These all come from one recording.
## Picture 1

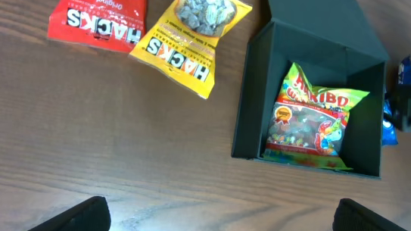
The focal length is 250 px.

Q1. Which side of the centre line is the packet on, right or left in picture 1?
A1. right

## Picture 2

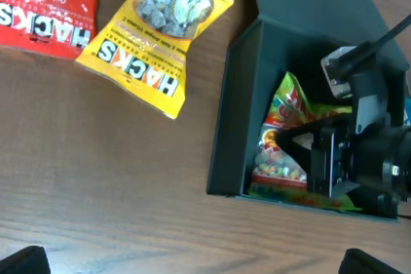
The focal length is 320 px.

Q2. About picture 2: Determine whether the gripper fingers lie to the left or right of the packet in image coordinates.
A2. right

